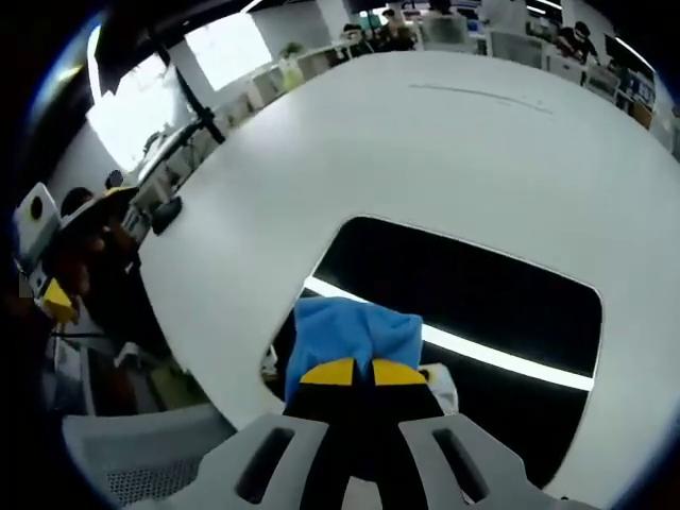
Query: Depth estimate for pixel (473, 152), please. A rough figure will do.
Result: Approximately 20 centimeters.
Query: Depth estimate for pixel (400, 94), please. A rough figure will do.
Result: Approximately 33 centimeters.
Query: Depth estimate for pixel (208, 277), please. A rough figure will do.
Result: Approximately 22 centimeters.
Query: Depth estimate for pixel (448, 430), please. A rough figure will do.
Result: Approximately 7 centimeters.
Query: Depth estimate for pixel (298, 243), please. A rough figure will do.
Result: Approximately 20 centimeters.
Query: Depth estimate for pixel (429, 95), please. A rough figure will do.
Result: Approximately 31 centimeters.
